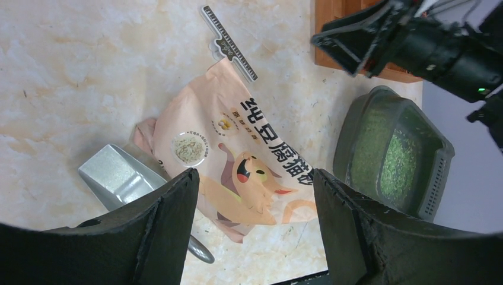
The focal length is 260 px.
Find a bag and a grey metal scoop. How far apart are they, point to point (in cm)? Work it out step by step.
Bag: pixel (212, 135), depth: about 34.5 cm
Grey metal scoop: pixel (119, 179), depth: about 35.9 cm
Difference across the image: about 14.7 cm
Depth difference = 35.9 - 34.5 = 1.4 cm
Total distance = sqrt(difference across the image^2 + depth difference^2) = sqrt(14.7^2 + 1.4^2) = 14.8 cm
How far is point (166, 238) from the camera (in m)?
0.097
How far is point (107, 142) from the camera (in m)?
0.358
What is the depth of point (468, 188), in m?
0.714
